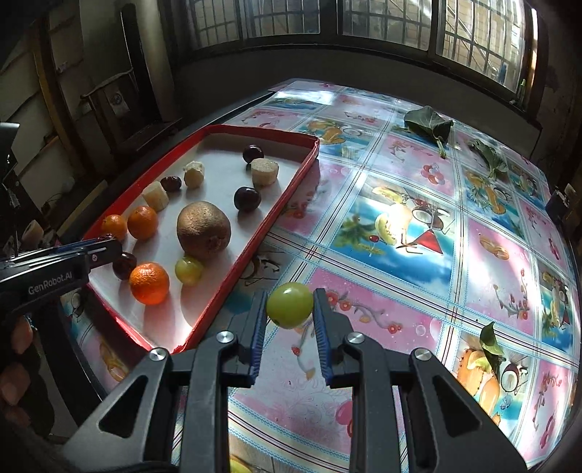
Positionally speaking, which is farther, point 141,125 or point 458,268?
point 141,125

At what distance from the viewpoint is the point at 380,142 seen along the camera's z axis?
31.7cm

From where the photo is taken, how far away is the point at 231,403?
0.122 meters

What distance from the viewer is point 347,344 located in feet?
0.229

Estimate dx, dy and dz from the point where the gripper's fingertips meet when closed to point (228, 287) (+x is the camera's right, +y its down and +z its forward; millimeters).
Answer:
(-45, -1, 28)

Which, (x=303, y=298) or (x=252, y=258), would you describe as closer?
(x=303, y=298)

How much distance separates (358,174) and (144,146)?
4.301 feet

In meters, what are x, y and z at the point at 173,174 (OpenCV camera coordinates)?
(-0.168, -0.096, 0.285)

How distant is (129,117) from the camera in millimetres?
1127

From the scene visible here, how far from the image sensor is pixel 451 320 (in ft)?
0.478

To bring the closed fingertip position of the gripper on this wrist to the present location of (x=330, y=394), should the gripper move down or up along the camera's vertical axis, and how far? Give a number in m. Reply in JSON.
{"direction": "down", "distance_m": 0.069}

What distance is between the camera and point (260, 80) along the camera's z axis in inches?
49.00

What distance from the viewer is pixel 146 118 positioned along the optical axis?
1.279m

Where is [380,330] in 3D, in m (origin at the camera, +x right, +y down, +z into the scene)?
(0.070, 0.069, 0.150)

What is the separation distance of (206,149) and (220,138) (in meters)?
0.029

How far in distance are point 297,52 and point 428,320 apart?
4.915 ft

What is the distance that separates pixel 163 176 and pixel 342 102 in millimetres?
409

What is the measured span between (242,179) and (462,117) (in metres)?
1.290

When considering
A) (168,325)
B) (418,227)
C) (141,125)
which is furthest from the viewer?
(141,125)

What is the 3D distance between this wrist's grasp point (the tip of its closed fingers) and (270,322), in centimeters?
4.3

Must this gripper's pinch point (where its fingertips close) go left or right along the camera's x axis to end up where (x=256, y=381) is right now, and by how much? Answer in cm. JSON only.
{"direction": "left", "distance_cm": 2.3}

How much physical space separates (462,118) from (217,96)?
172.0 centimetres

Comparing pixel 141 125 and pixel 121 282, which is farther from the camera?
pixel 141 125

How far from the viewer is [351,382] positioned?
6.1 centimetres

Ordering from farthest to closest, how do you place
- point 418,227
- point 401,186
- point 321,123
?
point 321,123, point 401,186, point 418,227

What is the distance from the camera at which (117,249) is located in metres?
0.159

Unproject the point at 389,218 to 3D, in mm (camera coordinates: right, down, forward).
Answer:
(106, -23, 218)
